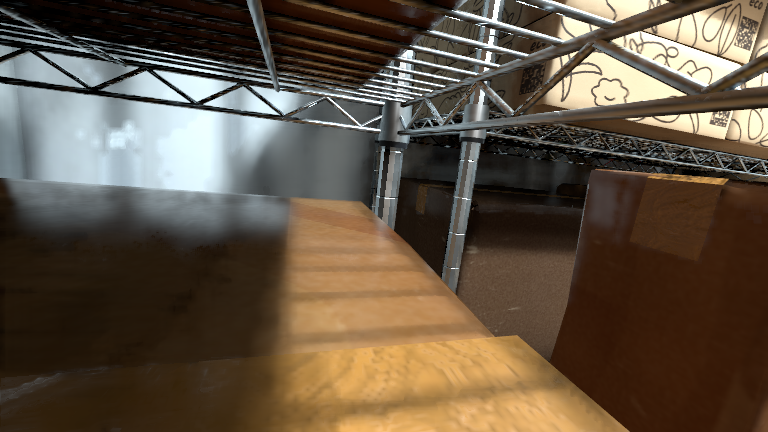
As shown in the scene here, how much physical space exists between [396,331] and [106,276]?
0.293ft

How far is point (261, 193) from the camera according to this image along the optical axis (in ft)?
2.725

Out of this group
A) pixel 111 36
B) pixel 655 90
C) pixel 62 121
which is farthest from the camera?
pixel 62 121

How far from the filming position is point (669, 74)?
3.51 inches

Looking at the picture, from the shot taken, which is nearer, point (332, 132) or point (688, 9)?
point (688, 9)

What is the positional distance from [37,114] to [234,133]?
0.392 meters

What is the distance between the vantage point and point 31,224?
0.423 ft

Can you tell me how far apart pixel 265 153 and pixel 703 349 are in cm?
84.7

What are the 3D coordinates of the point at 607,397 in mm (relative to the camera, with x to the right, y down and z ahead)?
(205, 166, 279)

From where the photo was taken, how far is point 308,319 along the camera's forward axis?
8.2cm

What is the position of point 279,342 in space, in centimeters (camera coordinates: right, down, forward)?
(-2.4, 3.0, 7.1)

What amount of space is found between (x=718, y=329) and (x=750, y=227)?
0.072m

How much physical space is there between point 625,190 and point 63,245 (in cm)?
37.2

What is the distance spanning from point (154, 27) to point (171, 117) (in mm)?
698

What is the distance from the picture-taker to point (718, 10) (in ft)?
1.243

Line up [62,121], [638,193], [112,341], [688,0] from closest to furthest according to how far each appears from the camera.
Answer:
1. [112,341]
2. [688,0]
3. [638,193]
4. [62,121]

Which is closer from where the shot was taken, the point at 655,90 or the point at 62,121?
the point at 655,90

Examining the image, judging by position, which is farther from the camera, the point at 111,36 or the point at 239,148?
the point at 239,148

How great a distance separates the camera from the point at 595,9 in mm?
331

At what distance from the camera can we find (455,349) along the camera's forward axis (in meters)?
0.075

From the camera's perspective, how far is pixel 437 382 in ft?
0.208

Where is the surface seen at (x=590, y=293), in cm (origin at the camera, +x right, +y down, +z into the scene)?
(20.3, 7.6, 29.9)

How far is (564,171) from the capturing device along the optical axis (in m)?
1.105
